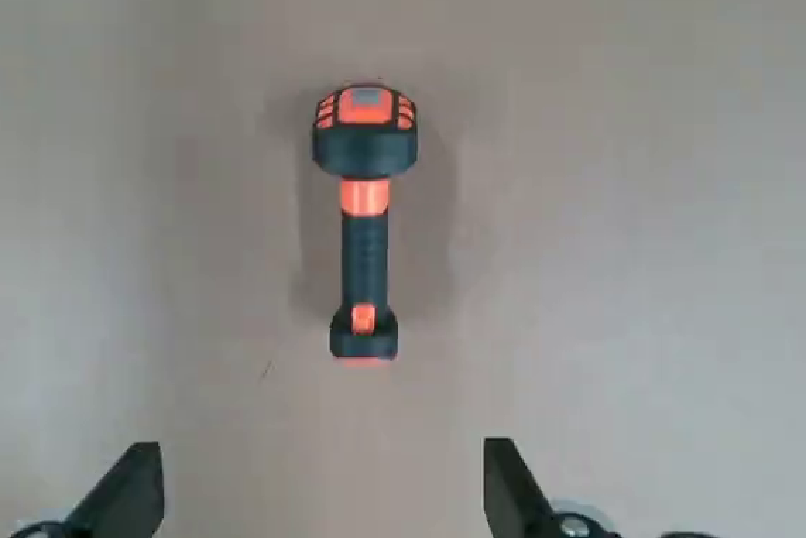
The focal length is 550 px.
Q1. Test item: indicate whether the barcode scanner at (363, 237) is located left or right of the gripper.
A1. From what I can see, right.

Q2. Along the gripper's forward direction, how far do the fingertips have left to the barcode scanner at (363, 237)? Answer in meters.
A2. Approx. 0.203 m.

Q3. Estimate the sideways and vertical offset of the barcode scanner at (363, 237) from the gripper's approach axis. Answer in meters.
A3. Go 0.012 m right and 0.040 m up.

